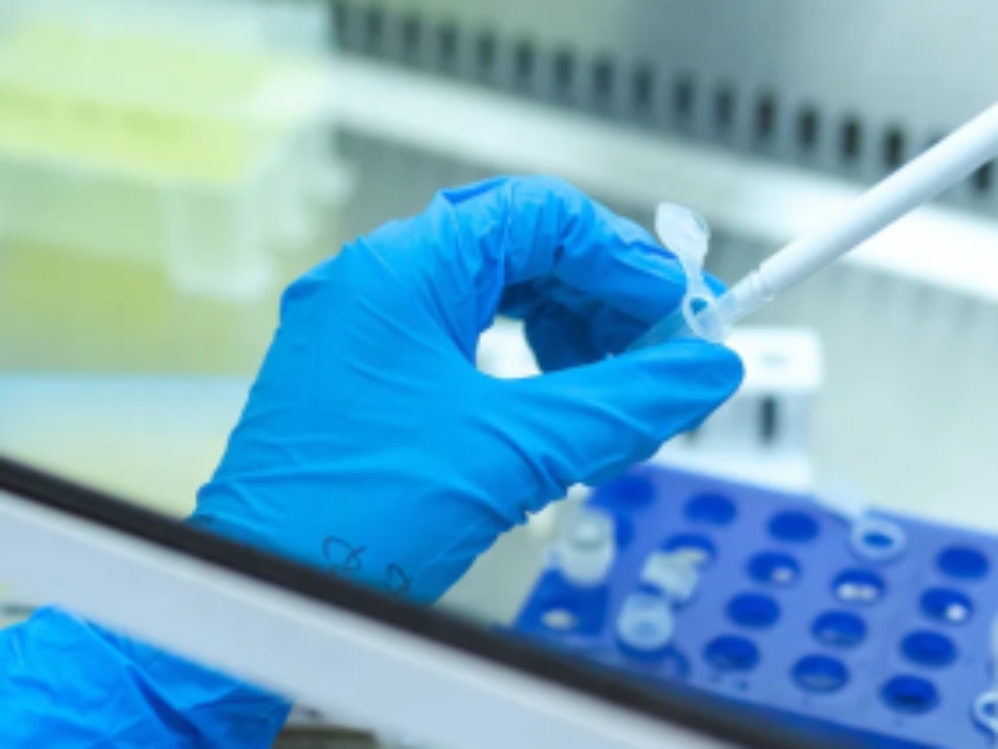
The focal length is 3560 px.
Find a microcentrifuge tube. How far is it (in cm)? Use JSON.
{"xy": [698, 285], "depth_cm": 74.9}
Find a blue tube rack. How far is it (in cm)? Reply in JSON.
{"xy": [810, 614], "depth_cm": 79.0}
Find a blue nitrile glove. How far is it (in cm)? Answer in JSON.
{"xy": [309, 491], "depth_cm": 69.1}
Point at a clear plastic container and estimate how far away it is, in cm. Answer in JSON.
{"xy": [131, 124], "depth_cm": 104.1}
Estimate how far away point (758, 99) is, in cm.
97.1
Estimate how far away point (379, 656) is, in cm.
54.5
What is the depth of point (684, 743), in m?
0.526
